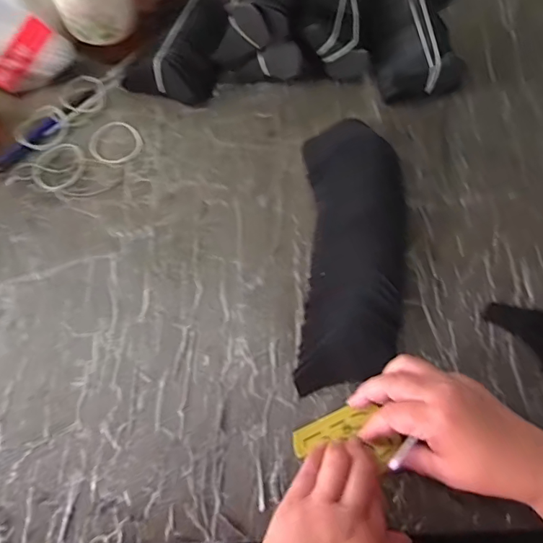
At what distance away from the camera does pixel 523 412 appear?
0.41 metres

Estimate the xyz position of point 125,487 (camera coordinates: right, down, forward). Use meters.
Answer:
(-0.115, 0.170, 0.393)

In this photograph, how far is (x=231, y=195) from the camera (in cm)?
49.6

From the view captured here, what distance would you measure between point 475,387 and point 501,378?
6.5 centimetres

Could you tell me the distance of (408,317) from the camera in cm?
43.9

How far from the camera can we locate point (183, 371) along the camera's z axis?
429 millimetres

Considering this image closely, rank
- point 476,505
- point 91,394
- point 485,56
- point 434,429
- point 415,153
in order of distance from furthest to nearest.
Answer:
point 485,56, point 415,153, point 91,394, point 476,505, point 434,429

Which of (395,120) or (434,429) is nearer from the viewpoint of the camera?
(434,429)

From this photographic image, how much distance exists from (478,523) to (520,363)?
5.51 inches

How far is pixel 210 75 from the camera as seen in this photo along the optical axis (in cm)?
54.2

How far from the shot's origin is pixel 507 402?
0.41 meters

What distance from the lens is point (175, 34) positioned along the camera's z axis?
510 mm

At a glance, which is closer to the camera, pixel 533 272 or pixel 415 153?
pixel 533 272

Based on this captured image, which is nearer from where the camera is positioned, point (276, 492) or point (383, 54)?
point (276, 492)

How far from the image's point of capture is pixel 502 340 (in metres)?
0.43

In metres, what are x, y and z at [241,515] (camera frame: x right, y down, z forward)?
(-0.022, 0.190, 0.383)

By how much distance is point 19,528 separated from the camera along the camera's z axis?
0.39 meters

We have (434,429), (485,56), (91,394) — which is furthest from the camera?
(485,56)

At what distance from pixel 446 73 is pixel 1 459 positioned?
1.857 feet

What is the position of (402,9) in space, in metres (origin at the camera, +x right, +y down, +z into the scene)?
(0.159, -0.320, 0.533)

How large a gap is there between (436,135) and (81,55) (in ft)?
1.45

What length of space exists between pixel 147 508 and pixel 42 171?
348 mm

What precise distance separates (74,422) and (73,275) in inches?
5.34
